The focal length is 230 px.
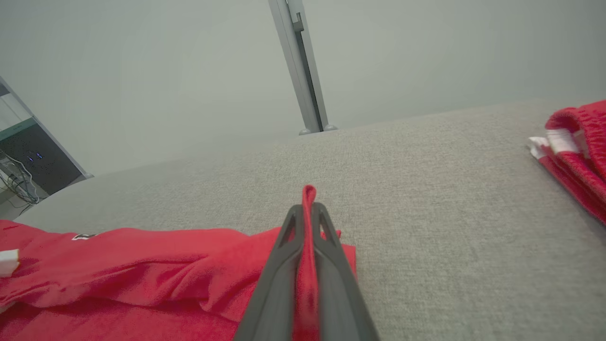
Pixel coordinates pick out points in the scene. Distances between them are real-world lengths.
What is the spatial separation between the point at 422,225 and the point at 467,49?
1.766ft

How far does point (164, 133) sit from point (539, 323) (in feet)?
3.053

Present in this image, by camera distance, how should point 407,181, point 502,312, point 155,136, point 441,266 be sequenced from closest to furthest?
point 502,312 → point 441,266 → point 407,181 → point 155,136

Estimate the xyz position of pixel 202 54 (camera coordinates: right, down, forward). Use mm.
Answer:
(-258, -348, 609)

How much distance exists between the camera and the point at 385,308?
0.115 metres

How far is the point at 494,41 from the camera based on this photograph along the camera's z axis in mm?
464

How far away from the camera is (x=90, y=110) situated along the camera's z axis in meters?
0.788

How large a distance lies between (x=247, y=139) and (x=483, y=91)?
2.071ft

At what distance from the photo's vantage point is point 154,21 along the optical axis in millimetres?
582

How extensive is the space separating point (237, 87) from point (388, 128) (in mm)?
505

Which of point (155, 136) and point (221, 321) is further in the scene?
point (155, 136)

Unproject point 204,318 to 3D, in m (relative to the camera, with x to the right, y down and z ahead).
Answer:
(-0.051, 0.069, 0.121)

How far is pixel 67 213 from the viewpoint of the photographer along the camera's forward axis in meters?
0.340

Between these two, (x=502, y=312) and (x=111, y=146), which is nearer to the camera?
(x=502, y=312)

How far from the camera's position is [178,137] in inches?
31.14

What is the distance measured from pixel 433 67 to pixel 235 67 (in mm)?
485

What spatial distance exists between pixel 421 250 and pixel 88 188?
54.5 cm

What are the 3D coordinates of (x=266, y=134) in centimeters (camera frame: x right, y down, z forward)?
(-10.8, -16.1, 71.9)

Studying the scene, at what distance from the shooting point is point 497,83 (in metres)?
0.508

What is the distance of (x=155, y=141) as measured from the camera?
822mm

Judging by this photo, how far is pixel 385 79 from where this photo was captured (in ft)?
1.822

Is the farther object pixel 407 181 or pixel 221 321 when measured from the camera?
pixel 407 181

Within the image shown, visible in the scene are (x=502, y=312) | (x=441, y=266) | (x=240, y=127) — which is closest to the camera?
(x=502, y=312)
